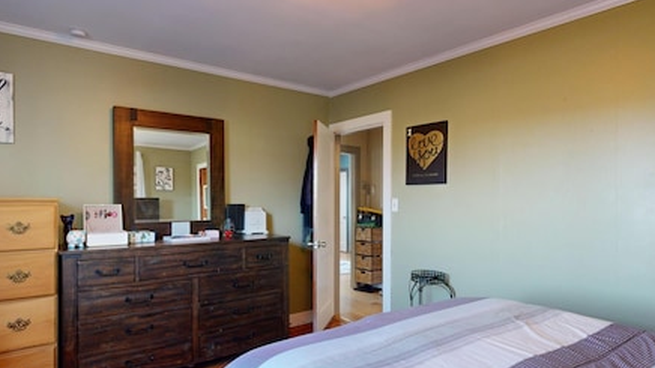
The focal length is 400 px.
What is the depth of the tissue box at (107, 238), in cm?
267.8
